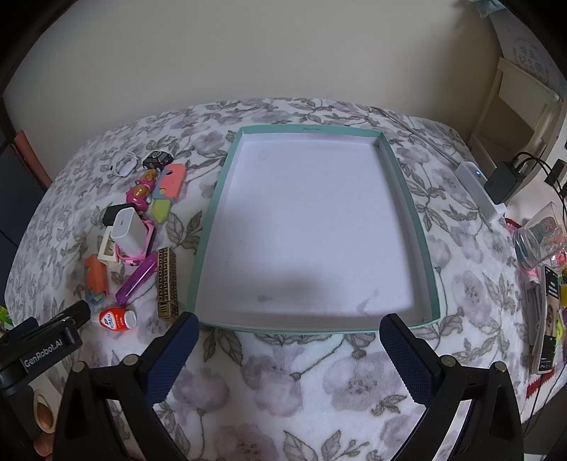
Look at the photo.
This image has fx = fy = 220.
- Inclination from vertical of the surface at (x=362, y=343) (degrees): 90 degrees
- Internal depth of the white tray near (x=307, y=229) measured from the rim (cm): 2.2 cm
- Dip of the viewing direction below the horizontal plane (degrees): 57 degrees
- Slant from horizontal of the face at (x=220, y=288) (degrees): 0 degrees
